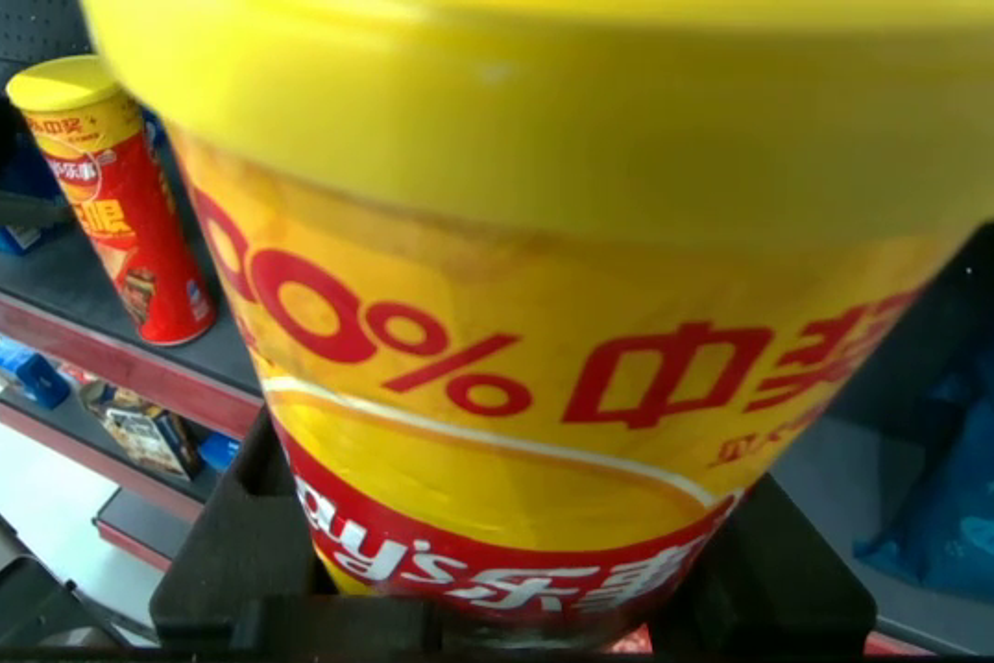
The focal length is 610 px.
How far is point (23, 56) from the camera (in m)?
0.848
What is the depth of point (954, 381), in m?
0.366
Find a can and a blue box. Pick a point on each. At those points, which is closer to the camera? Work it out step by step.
Can: at (78, 109), depth ~ 35.3 cm
Blue box: at (17, 366), depth ~ 96.6 cm
Comparison: 35.3 < 96.6
Closer to the camera: can
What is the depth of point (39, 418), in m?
1.014
